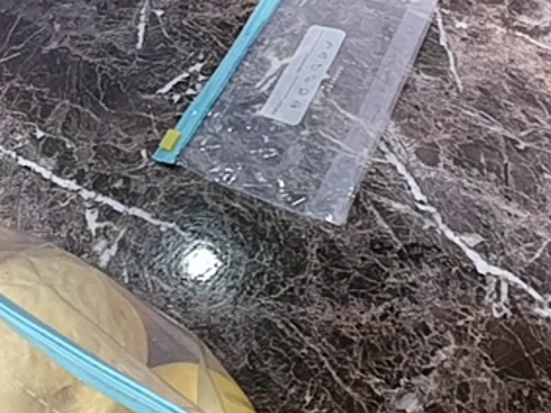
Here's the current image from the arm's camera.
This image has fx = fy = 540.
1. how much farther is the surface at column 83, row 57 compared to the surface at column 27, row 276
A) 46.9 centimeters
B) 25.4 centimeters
B) 25.4 centimeters
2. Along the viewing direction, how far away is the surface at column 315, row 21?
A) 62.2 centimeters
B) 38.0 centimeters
B) 38.0 centimeters
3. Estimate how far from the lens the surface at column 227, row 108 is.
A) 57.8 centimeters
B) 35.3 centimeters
B) 35.3 centimeters
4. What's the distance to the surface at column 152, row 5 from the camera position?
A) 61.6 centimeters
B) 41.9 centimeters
B) 41.9 centimeters
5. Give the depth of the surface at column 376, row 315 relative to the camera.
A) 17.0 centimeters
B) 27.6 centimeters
B) 27.6 centimeters
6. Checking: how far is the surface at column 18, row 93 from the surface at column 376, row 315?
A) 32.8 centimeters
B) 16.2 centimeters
A) 32.8 centimeters
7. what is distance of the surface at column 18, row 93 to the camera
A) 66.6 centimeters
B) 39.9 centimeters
B) 39.9 centimeters
